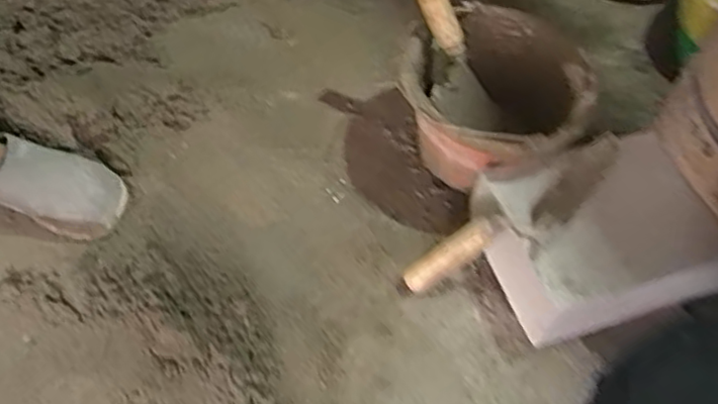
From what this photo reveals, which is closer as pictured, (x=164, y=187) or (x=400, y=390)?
(x=400, y=390)

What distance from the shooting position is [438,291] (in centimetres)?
82.4

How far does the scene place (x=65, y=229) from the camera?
32.23 inches

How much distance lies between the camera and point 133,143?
882 millimetres

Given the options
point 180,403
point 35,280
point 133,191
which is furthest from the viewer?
point 133,191

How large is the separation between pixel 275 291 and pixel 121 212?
8.68 inches

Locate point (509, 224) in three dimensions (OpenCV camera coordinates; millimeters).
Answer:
(169, 26, 754)

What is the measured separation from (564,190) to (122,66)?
2.230 ft

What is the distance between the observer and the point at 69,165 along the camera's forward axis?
82.1 cm

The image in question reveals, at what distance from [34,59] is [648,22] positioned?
96.0 centimetres

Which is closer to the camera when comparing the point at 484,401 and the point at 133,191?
the point at 484,401

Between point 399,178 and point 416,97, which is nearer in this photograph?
point 416,97

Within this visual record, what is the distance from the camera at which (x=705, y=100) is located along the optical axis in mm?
734

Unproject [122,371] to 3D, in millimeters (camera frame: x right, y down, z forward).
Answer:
(-254, 182, 720)

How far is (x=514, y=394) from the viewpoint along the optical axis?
75.5cm

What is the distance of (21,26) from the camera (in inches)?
38.31

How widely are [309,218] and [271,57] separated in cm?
29.3

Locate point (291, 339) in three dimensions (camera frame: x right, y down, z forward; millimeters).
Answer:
(-78, 160, 776)

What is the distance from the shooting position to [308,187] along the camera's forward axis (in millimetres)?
900

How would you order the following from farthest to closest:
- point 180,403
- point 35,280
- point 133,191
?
point 133,191, point 35,280, point 180,403

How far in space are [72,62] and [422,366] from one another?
2.192 ft

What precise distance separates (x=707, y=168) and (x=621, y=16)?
475 millimetres

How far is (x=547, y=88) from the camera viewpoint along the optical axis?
0.920m
